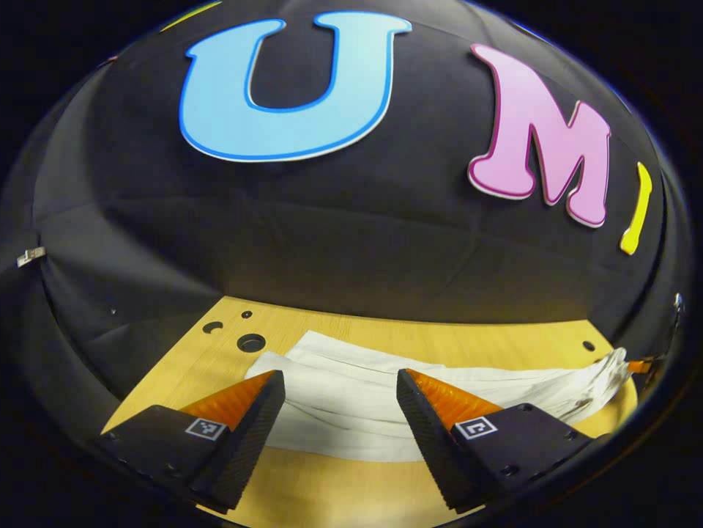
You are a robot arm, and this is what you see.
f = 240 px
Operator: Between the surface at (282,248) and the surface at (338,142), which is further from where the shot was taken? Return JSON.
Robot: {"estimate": "surface at (282,248)"}
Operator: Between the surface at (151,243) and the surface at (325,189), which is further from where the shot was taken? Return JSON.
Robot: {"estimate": "surface at (151,243)"}
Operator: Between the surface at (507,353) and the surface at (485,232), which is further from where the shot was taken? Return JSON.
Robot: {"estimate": "surface at (507,353)"}
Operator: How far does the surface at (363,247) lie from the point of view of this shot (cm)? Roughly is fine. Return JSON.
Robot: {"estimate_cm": 34}
